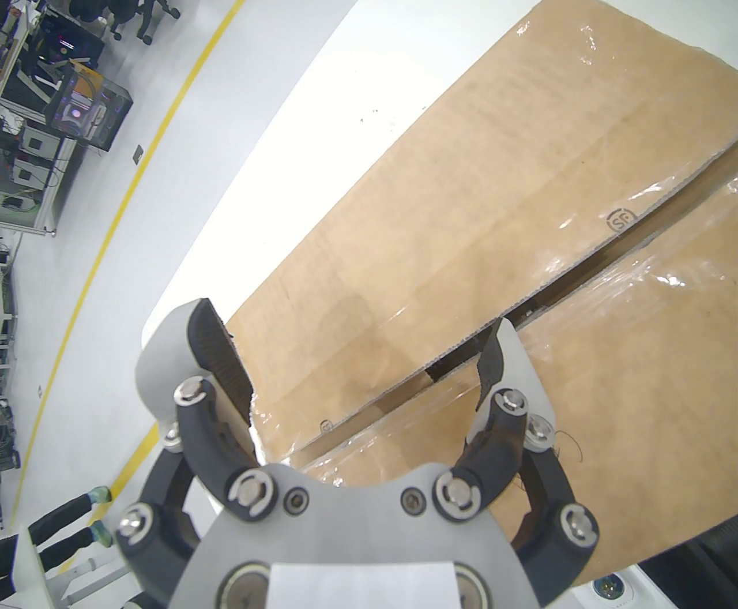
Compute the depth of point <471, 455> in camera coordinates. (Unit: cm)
About 6.7 centimeters

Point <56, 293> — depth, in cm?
About 241.6 centimeters

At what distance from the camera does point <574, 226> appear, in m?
About 0.114 meters

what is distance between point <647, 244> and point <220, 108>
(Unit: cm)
About 194.8 centimeters

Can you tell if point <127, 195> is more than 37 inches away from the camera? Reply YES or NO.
YES

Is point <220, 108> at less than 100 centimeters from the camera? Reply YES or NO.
NO

